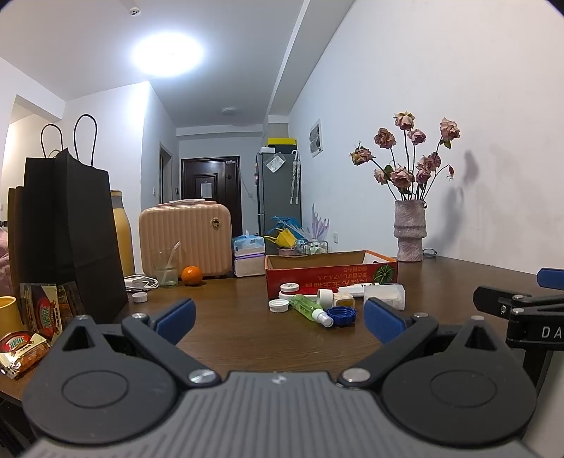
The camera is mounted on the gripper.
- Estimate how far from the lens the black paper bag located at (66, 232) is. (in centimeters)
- 31.3 centimeters
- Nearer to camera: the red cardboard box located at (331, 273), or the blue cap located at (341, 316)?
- the blue cap
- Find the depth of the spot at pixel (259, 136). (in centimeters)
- 503.2 centimeters
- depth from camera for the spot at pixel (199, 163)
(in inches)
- 193.1 inches
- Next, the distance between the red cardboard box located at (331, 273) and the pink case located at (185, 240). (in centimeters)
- 45.9 centimeters
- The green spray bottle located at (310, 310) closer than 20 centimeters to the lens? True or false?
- false
